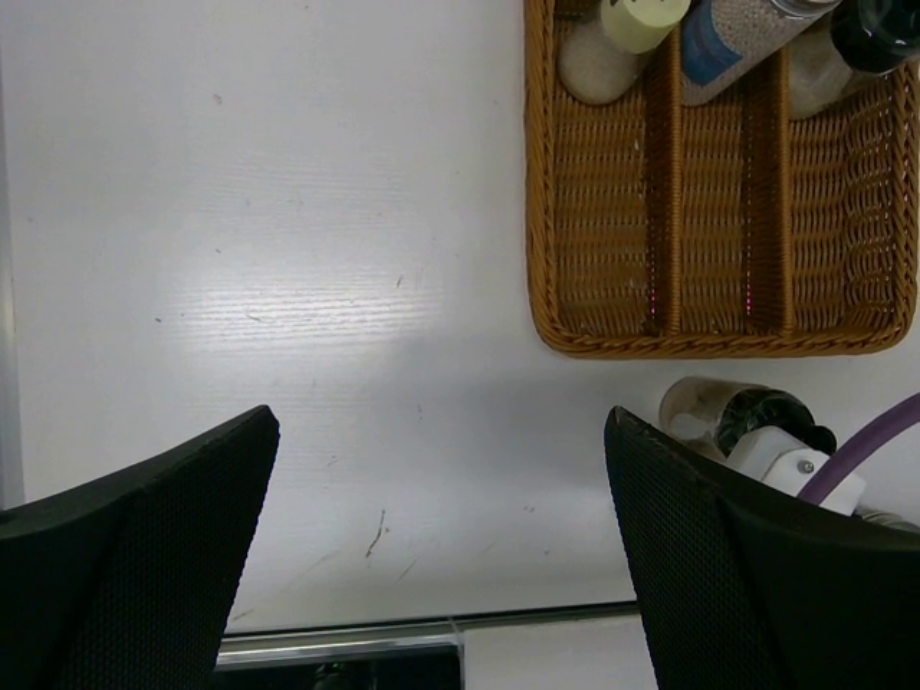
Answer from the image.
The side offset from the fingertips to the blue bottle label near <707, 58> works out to 176 mm right.
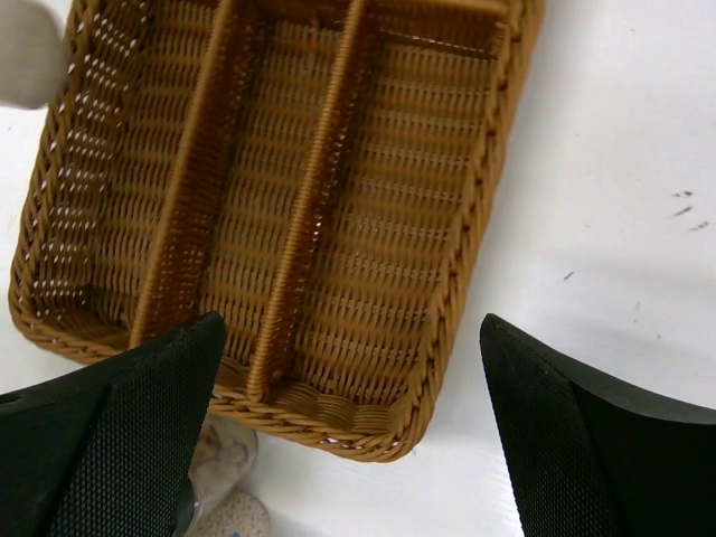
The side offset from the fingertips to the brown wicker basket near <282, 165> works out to 57 mm left.
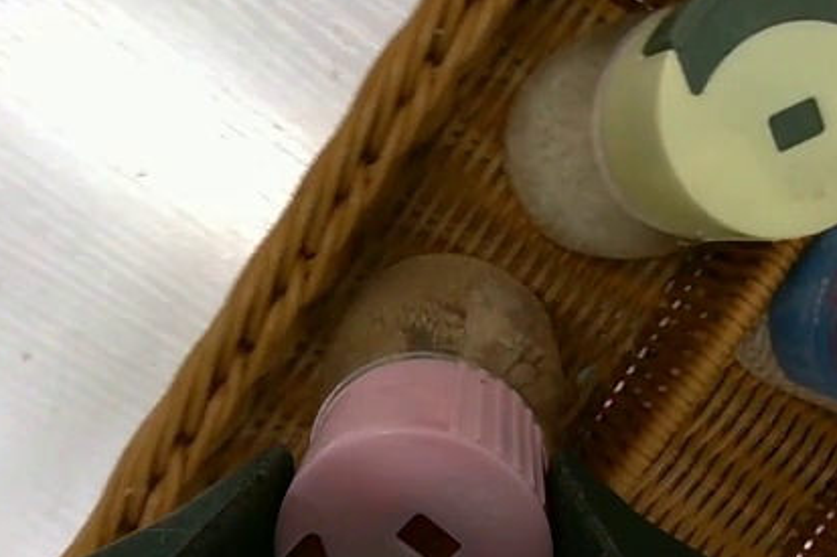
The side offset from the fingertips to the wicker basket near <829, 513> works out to 128 mm right.
